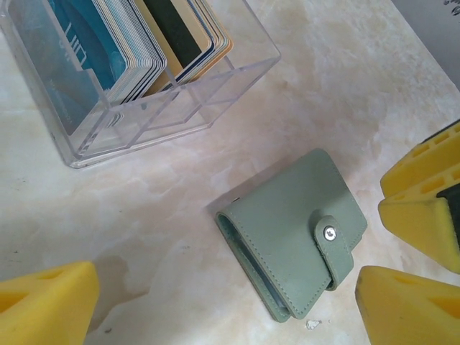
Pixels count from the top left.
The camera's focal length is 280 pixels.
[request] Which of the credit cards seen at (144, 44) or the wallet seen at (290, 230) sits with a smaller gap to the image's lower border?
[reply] the wallet
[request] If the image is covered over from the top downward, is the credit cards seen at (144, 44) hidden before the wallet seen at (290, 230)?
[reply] yes
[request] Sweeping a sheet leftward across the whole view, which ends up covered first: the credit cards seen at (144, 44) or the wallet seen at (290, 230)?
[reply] the wallet
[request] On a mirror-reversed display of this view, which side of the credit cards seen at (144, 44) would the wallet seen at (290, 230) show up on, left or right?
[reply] left
